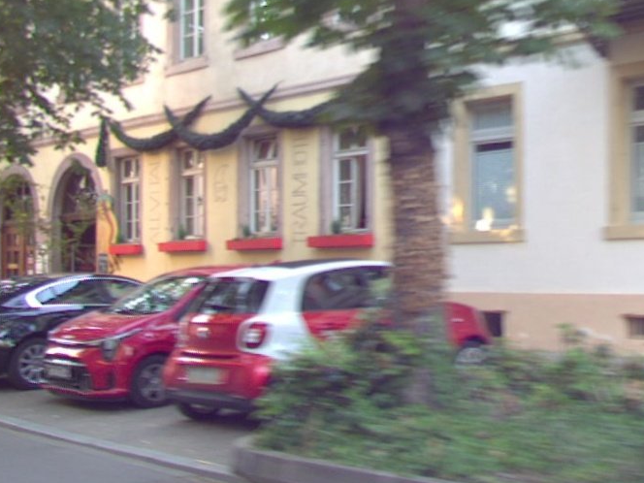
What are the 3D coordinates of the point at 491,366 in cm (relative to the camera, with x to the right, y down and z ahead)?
(159, 115, 900)

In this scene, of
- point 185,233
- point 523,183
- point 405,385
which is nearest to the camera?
point 405,385

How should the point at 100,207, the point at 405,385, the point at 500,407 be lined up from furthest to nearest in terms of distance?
the point at 100,207, the point at 500,407, the point at 405,385

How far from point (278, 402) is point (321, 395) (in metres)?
0.36

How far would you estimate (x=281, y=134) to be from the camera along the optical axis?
58.9 feet

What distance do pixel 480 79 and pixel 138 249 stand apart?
1576 cm

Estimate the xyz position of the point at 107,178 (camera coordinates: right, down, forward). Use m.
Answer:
(-4.68, -1.34, 22.73)

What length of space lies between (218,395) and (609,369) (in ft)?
12.7

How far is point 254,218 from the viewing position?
747 inches

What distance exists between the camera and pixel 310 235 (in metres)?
17.3

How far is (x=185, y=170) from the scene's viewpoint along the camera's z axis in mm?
20832

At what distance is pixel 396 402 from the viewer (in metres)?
7.28

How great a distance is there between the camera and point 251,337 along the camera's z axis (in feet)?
29.6

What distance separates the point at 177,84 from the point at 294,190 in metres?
4.37

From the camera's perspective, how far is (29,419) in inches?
418

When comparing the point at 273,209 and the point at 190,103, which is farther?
the point at 190,103

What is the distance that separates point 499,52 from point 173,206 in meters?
14.9

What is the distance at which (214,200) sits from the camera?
64.2 ft

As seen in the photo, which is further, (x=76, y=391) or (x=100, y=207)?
(x=100, y=207)

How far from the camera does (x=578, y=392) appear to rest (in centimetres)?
849

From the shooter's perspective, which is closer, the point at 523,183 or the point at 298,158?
the point at 523,183

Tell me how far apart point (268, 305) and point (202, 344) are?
2.50 feet

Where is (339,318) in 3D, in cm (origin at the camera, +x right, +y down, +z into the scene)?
(19, 72, 938)
